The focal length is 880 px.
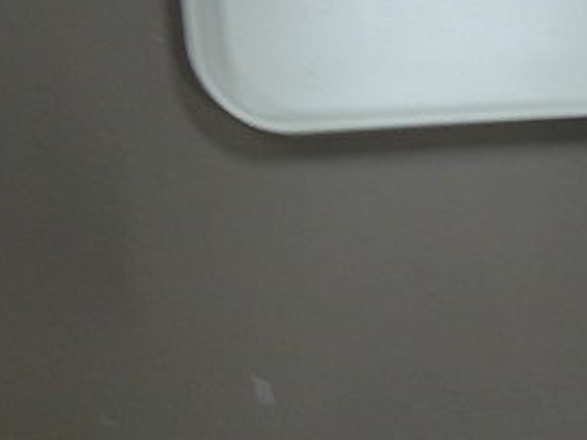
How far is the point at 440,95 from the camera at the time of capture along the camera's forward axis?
1.134 ft

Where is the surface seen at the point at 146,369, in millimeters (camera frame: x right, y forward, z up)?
(-49, 311, -50)

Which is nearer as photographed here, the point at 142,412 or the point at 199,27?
the point at 142,412

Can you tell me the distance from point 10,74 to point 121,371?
4.41 inches

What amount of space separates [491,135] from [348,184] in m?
0.06

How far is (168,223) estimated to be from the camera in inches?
12.63

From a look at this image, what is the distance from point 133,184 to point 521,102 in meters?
0.16

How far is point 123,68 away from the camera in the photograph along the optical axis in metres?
0.33

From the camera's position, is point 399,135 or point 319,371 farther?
point 399,135

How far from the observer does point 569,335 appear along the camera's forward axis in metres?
0.34

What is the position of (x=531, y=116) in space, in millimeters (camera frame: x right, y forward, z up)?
(95, 341, 41)

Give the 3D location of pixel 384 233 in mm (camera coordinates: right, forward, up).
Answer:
(34, 333, -5)

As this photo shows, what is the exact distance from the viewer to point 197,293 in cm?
31.8

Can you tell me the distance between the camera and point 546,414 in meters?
0.33

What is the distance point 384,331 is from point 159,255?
0.09 m

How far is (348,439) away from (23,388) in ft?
0.36

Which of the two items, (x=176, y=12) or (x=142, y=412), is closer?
(x=142, y=412)

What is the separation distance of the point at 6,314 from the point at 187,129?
8.8 centimetres

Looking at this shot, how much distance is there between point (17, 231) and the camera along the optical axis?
1.023 ft

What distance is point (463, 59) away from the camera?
13.81 inches

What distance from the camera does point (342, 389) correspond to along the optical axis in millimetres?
320
